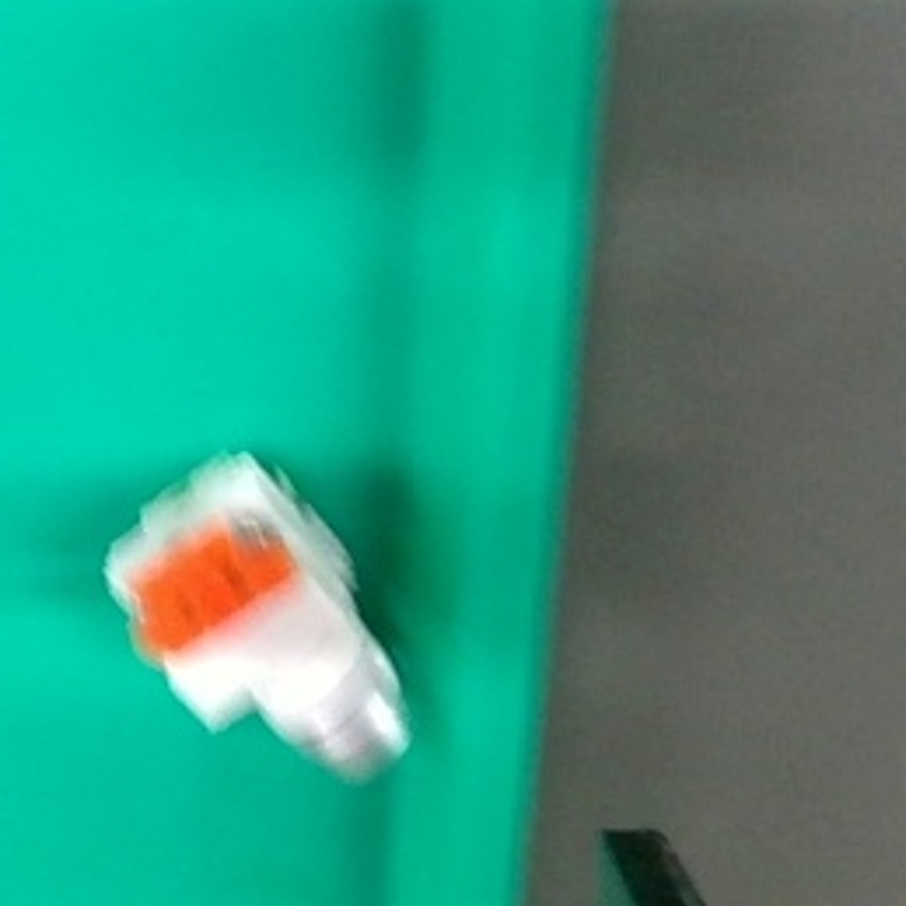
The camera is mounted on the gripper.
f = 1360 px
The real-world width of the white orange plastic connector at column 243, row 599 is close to 4.3 cm.
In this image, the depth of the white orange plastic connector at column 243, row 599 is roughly 26.1 cm.
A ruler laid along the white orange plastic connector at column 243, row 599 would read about 7.3 cm.
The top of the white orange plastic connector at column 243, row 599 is 3.1 cm above the work surface.
